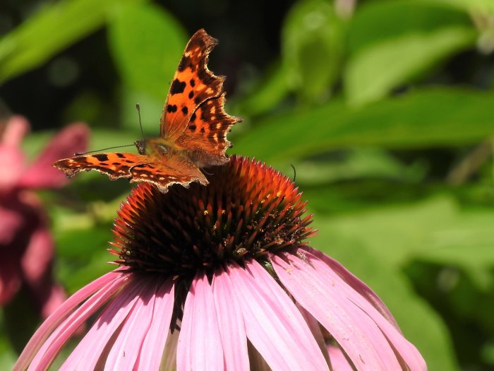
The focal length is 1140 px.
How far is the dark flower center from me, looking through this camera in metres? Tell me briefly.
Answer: Somewhere near 0.218 meters.
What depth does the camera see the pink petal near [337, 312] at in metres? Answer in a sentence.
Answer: That's 0.199 meters.
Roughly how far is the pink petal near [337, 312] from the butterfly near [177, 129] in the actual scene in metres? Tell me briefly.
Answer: About 0.052 meters, straight-line.
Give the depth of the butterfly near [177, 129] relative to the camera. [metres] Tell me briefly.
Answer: Depth: 0.225 meters.
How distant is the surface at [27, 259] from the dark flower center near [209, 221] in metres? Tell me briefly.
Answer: 0.081 meters or so.
